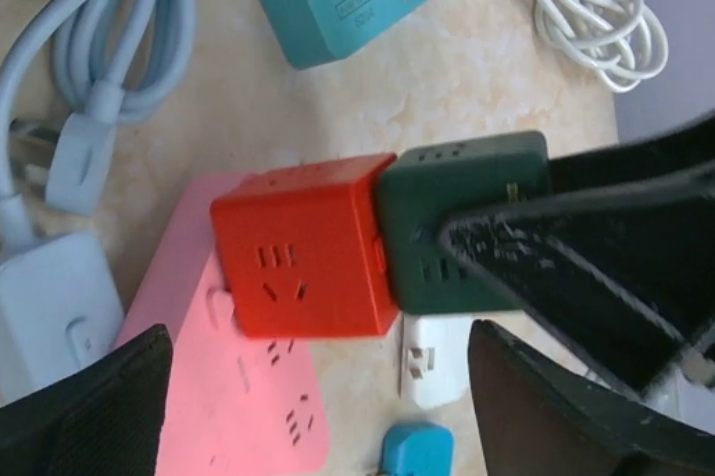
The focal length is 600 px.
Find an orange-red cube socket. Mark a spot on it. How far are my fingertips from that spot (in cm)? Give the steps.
Where the fingertips would meet: pixel (323, 336), depth: about 14.9 cm
Orange-red cube socket: pixel (299, 247), depth: about 21.1 cm
Ahead = object depth - fingertip depth = 21.1 - 14.9 = 6.2 cm
Right of the fingertips: about -0.9 cm
Down from the fingertips: about -2.3 cm
Straight-line distance = sqrt(ahead^2 + right^2 + down^2) = sqrt(6.2^2 + (-0.9)^2 + (-2.3)^2) = 6.7 cm
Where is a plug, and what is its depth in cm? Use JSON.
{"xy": [414, 472], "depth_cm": 37.6}
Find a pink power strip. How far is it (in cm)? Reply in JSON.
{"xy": [246, 432], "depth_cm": 24.3}
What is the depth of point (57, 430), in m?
0.081
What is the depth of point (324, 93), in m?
0.322
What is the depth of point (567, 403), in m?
0.094
